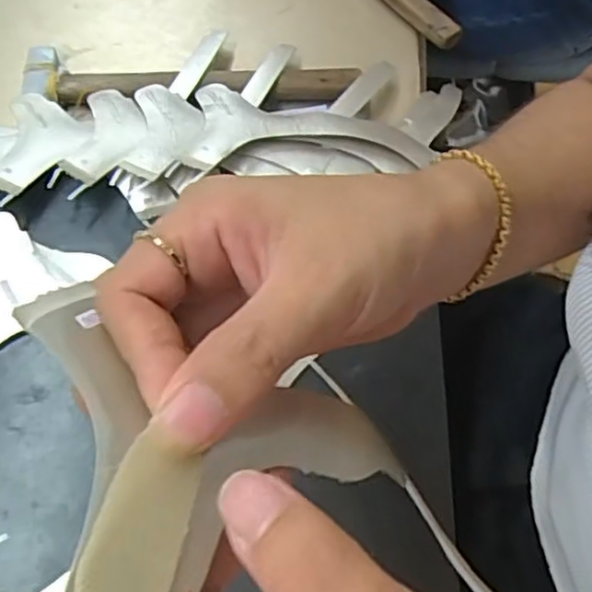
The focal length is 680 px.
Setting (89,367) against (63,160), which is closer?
(89,367)

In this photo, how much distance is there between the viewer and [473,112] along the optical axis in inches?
45.62

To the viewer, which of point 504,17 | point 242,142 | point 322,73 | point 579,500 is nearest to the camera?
point 579,500

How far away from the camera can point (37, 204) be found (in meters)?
0.42

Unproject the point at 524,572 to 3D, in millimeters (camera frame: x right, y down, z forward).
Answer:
(119, 141, 385)

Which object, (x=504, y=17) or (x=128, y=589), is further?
(x=504, y=17)

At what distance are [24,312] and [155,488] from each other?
60 mm

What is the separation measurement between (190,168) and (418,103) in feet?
0.63

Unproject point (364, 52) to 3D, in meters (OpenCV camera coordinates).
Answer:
(0.056, -0.200, 0.532)

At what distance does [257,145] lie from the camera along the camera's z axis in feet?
1.47

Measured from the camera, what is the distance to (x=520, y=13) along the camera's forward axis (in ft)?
2.35

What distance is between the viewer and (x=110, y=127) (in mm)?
451

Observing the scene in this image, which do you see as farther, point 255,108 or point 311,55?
point 311,55

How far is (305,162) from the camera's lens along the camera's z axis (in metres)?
0.46

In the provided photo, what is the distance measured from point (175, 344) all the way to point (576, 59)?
778mm

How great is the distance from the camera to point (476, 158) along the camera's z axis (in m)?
0.25

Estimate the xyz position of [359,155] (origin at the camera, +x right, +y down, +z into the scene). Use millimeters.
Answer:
(43, -97, 454)

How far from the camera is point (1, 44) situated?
0.52 metres

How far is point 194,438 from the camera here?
17.0 cm

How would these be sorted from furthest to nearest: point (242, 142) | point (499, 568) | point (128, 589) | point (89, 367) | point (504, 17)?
point (504, 17), point (242, 142), point (499, 568), point (89, 367), point (128, 589)

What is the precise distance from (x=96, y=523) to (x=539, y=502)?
280mm

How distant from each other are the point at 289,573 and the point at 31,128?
1.259 feet
